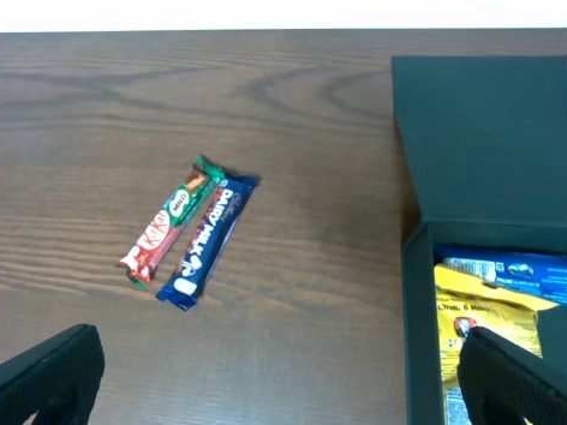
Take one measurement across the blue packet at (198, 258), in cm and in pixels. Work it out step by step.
Real span: about 14.1 cm
Edge pixels: (174, 302), (245, 177)
Apparent span = sqrt((245 - 174)^2 + (302 - 177)^2) = 144 px
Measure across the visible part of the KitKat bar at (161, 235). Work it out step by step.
Real span: about 13.9 cm
Edge pixels: (130, 277), (213, 166)
Apparent span = sqrt((213 - 130)^2 + (277 - 166)^2) = 139 px
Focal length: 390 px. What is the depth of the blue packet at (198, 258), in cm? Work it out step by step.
Depth = focal length * real span / apparent span = 390 * 14.1 / 144 = 38.2 cm
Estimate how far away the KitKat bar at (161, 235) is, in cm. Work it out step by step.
Depth = focal length * real span / apparent span = 390 * 13.9 / 139 = 39.0 cm
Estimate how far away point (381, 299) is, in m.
0.36
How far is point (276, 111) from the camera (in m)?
0.45
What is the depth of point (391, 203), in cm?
39.7
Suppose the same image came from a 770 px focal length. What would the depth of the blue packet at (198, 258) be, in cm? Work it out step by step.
Depth = focal length * real span / apparent span = 770 * 14.1 / 144 = 75.4 cm
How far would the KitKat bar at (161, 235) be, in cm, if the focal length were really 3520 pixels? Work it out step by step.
Depth = focal length * real span / apparent span = 3520 * 13.9 / 139 = 352.0 cm
